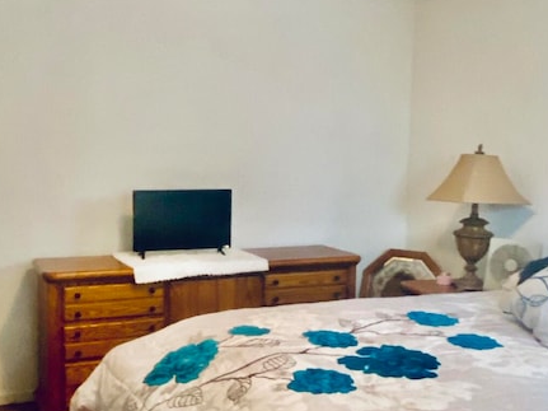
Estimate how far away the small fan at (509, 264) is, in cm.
339.8
